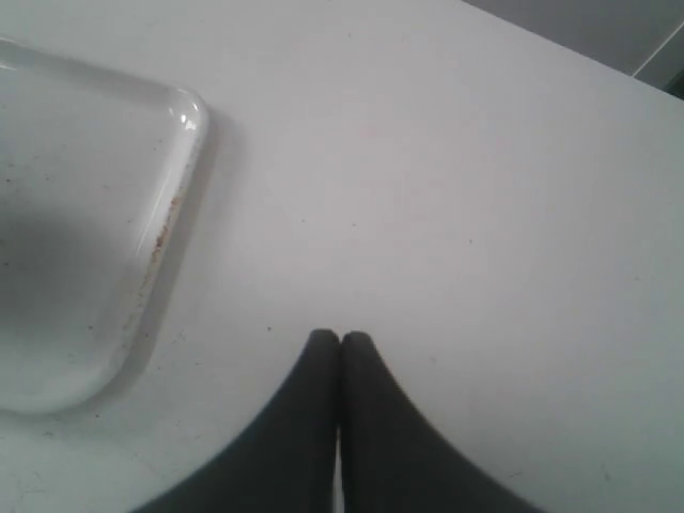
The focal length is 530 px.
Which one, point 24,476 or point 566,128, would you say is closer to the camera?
point 24,476

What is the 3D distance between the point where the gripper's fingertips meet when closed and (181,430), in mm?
144

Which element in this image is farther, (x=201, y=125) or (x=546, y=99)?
(x=546, y=99)

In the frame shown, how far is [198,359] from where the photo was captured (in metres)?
0.25

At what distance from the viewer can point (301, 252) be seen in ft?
0.96

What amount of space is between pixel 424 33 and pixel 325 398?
38.3 centimetres

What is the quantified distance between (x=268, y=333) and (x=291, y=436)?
192 millimetres

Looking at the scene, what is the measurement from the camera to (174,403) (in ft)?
0.78

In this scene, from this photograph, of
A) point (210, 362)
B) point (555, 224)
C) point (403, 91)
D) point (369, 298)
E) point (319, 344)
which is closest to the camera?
point (319, 344)

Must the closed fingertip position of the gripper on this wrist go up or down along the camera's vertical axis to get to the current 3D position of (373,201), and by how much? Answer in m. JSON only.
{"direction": "up", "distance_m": 0.052}

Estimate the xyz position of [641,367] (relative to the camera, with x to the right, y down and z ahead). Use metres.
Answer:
(0.174, 0.077, 0.307)

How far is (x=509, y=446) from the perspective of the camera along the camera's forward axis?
0.867 feet

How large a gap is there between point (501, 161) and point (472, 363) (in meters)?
0.15

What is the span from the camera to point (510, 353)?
29.1 cm

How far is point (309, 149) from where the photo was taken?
33.1cm

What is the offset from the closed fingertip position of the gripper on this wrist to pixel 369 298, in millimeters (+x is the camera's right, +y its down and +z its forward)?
(16, 3, 167)

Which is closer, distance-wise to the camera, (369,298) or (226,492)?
(226,492)

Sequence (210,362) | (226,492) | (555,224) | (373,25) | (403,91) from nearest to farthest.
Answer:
(226,492) → (210,362) → (555,224) → (403,91) → (373,25)

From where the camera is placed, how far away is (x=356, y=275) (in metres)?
0.29

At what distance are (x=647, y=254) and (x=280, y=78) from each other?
271mm

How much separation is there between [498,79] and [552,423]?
0.836 feet

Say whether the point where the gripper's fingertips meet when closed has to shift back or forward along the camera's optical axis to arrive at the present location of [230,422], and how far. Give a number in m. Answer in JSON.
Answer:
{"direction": "forward", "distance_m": 0.120}

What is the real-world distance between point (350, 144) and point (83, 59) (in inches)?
6.55

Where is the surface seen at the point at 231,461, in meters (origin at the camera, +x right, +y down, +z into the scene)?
(-0.014, 0.029, 0.069)

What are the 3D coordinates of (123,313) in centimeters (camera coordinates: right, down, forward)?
(-10.2, 3.7, 25.0)

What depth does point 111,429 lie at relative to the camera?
0.23 metres

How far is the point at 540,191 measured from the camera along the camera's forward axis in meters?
0.36
